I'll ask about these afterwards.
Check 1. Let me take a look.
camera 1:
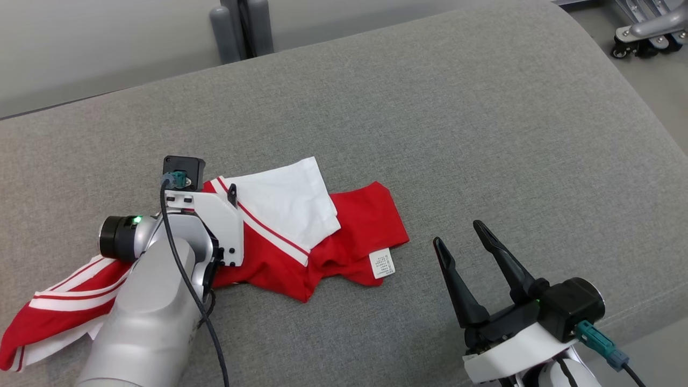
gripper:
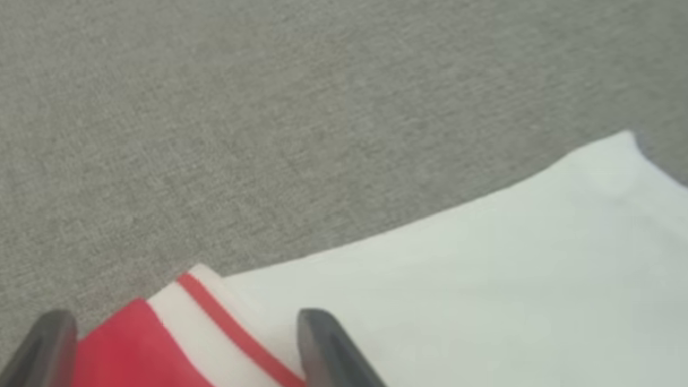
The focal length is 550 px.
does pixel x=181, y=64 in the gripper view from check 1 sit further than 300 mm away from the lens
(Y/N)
N
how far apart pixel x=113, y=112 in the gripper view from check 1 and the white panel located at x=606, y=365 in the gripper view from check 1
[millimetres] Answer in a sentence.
Pixel x=113, y=112 in the gripper view from check 1 and the white panel located at x=606, y=365 in the gripper view from check 1 are 135 mm apart.
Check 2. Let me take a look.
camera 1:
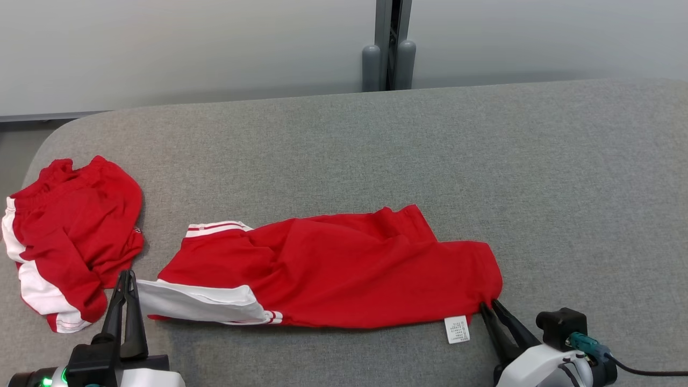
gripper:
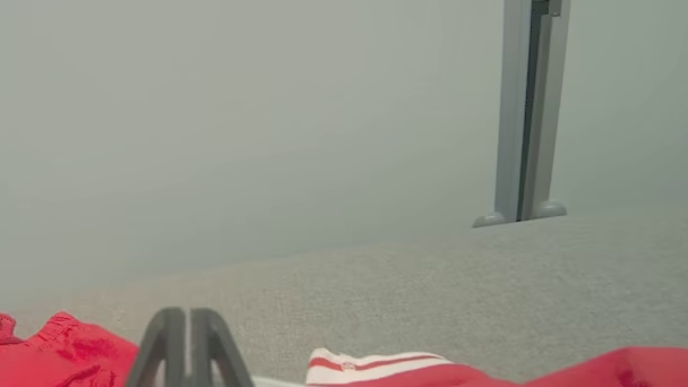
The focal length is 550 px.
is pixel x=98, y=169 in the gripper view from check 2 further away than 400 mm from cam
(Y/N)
Y
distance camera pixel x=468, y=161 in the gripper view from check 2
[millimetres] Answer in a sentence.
The camera's distance to pixel x=468, y=161 in the gripper view from check 2 comes out to 761 mm.
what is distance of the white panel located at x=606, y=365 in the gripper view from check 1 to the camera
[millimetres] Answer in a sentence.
The white panel located at x=606, y=365 in the gripper view from check 1 appears at a camera distance of 129 mm.
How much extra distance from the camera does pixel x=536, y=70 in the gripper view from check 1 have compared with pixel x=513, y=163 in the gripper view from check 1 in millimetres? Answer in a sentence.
The camera's distance to pixel x=536, y=70 in the gripper view from check 1 is greater than its distance to pixel x=513, y=163 in the gripper view from check 1 by 25 mm.
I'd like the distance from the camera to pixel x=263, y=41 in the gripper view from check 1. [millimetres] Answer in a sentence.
The camera's distance to pixel x=263, y=41 in the gripper view from check 1 comes out to 180 mm.
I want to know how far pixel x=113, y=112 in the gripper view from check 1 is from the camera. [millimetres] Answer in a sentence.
In camera coordinates, pixel x=113, y=112 in the gripper view from check 1 has a depth of 151 mm.
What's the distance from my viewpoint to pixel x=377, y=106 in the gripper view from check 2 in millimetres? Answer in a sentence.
The range from the camera to pixel x=377, y=106 in the gripper view from check 2 is 720 mm.
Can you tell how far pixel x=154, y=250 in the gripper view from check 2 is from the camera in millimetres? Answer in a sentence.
The range from the camera to pixel x=154, y=250 in the gripper view from check 2 is 740 mm.
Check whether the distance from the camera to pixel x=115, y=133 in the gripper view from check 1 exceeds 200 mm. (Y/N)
N
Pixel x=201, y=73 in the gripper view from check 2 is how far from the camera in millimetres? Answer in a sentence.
The depth at pixel x=201, y=73 in the gripper view from check 2 is 673 mm.
